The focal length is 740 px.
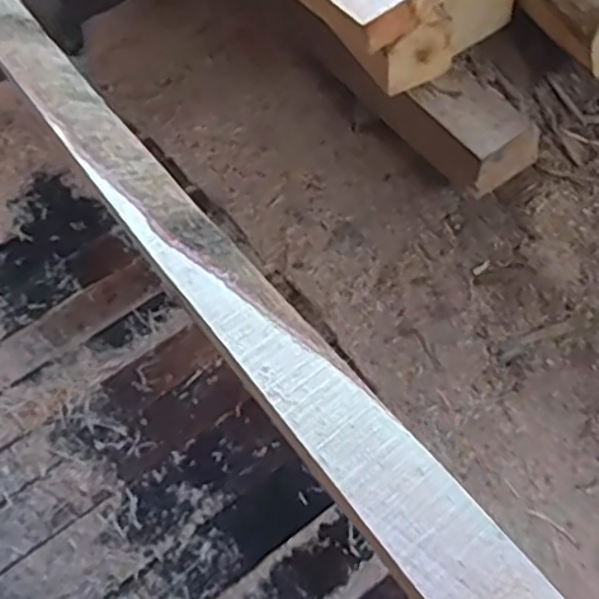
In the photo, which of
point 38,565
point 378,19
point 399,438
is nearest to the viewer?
point 399,438

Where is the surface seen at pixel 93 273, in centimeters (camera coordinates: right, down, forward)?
(-48.5, -6.7, 186.9)

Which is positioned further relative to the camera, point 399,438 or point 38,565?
point 38,565

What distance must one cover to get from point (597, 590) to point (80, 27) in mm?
1937

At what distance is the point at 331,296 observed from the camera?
5.805ft

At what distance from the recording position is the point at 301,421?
0.682 metres

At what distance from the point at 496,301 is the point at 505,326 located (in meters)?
0.064

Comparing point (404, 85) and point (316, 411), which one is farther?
point (404, 85)

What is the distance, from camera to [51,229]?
1955 millimetres

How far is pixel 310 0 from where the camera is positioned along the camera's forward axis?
3.871 ft

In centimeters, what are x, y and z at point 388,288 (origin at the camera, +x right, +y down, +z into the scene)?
(21.6, -2.7, 175.5)

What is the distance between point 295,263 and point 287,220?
128mm

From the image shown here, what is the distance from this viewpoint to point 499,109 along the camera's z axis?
5.207 ft

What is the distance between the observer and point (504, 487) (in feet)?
4.919

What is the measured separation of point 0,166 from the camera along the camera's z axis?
2.059m

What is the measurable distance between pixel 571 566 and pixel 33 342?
1265mm

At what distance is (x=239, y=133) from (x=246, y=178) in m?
0.145

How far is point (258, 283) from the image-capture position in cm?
76.7

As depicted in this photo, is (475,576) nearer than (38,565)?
Yes

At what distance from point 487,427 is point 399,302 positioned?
0.357 metres

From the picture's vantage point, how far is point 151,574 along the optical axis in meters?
1.525

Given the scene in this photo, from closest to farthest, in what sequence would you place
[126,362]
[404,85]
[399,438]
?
[399,438] → [404,85] → [126,362]

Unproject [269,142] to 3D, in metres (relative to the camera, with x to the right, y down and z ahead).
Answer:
(-0.081, -0.453, 2.140)
